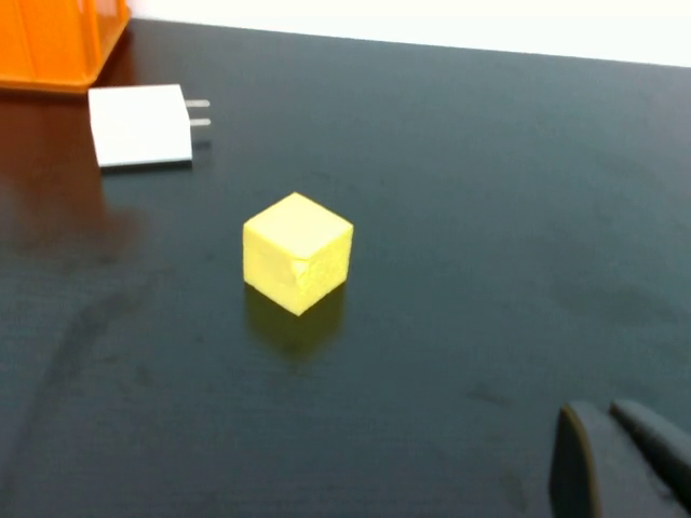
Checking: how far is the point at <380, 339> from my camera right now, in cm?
30.1 centimetres.
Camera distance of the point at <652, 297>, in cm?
34.3 centimetres.
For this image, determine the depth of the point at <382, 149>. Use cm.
42.9 centimetres.
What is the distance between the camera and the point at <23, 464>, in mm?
238 millimetres.
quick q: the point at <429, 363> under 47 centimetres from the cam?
Yes.
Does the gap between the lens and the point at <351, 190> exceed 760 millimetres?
No.
